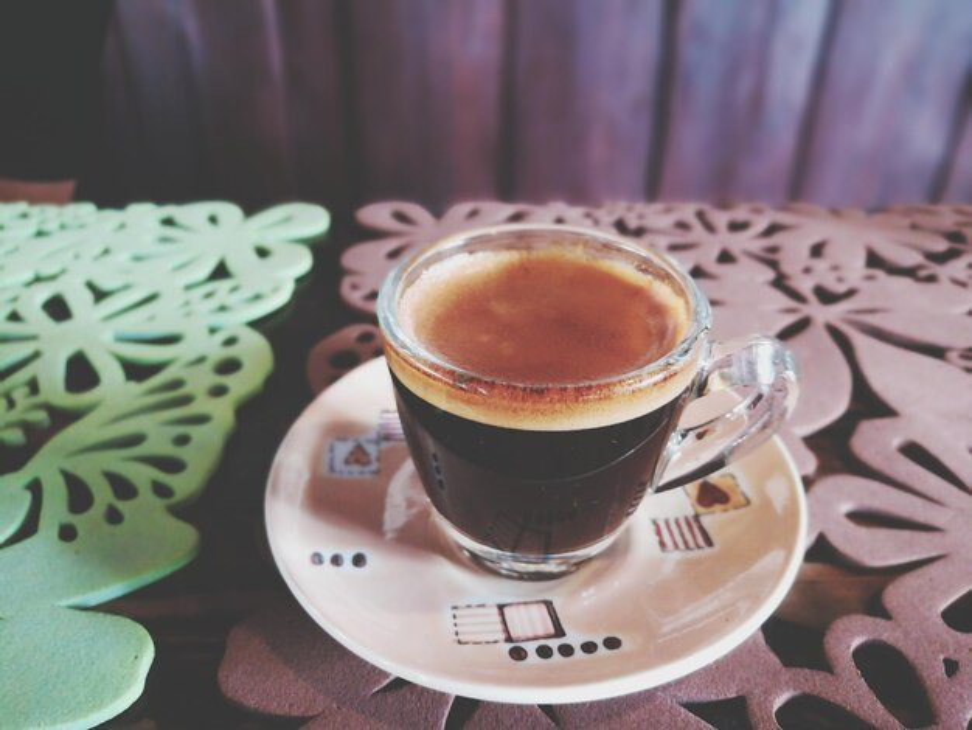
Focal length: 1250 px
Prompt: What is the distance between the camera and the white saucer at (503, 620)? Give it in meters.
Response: 0.256 m

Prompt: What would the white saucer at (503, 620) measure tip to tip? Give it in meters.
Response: 0.109 m

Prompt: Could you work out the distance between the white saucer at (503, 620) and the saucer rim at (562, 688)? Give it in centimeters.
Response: 2.8 cm

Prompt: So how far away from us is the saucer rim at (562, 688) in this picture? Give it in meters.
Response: 0.231 m

